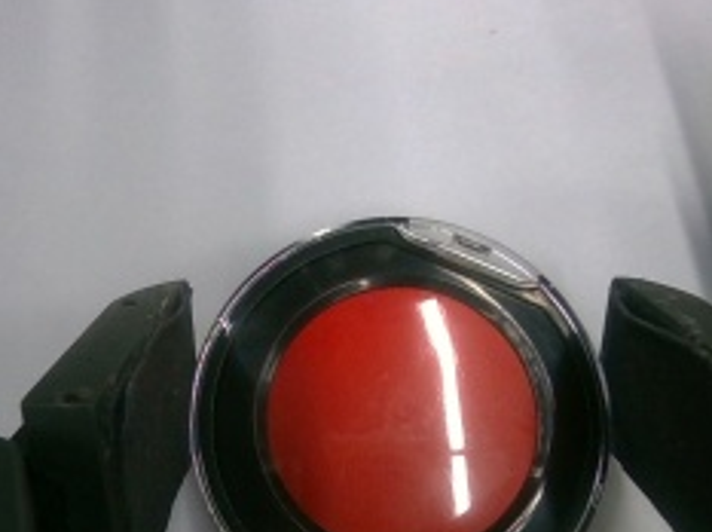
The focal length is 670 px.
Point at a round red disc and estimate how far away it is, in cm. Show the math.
Position in the image: (401, 399)
Edges: (267, 421), (536, 421)
Size in pixels = 536 - 267 = 269 px
Physical size: about 3.6 cm
Distance from the camera = focal length * physical size / size in pixels = 670 * 3.6 / 269 = 9.0 cm
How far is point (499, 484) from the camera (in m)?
0.09
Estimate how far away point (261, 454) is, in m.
0.09
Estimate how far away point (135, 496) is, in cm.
7.1
